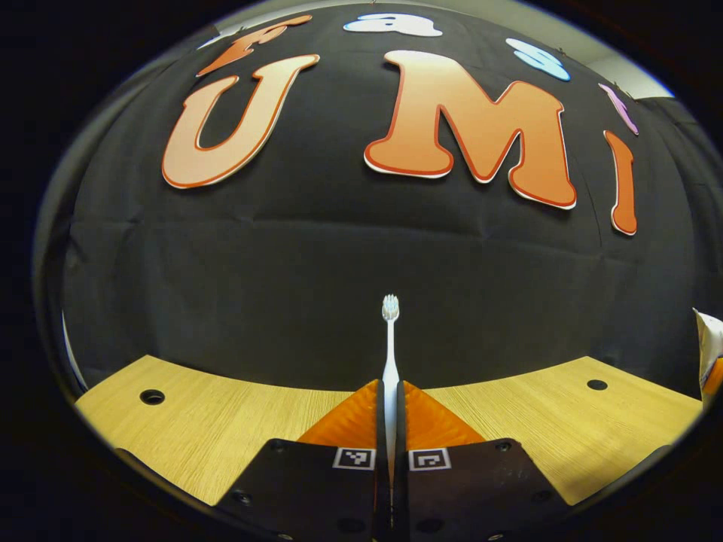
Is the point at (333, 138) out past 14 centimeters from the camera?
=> Yes
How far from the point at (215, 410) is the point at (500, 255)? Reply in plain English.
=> The real-world distance between the point at (500, 255) and the point at (215, 410) is approximately 54 centimeters.
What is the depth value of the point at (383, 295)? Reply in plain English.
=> From the lens, the point at (383, 295) is about 34 centimeters away.
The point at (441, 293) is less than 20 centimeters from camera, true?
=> No
